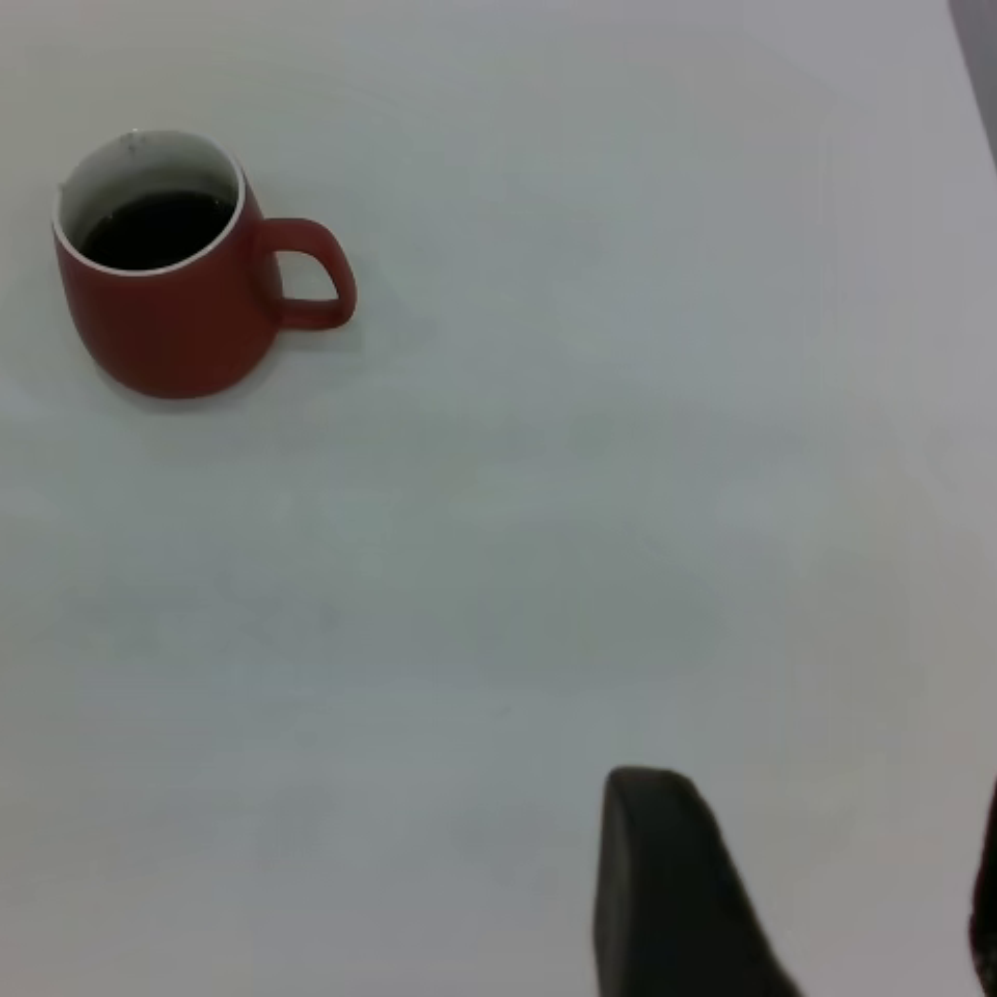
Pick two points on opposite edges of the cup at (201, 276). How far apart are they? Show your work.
Actual span: about 11.5 cm
Opposite edges: (125, 135), (252, 369)
Apparent span = sqrt((252 - 125)^2 + (369 - 135)^2) = 266 px
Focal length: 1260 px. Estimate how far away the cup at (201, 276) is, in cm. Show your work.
Distance = focal length * actual span / apparent span = 1260 * 11.5 / 266 = 54.5 cm
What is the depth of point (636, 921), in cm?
9.7
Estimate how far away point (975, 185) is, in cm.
61.4
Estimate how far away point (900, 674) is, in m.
0.49
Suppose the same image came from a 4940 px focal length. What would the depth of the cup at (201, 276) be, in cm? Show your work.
Distance = focal length * actual span / apparent span = 4940 * 11.5 / 266 = 213.6 cm
